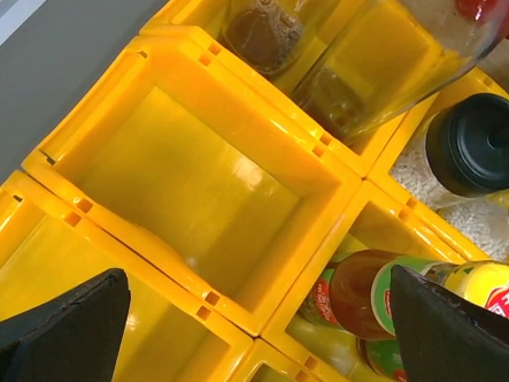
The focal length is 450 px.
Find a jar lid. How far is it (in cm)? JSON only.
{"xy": [481, 138], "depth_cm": 26.7}
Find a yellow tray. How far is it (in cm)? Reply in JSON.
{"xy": [30, 247], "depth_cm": 30.7}
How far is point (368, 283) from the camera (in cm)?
23.0
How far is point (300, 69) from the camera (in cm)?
35.6
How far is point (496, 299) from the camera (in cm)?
16.7
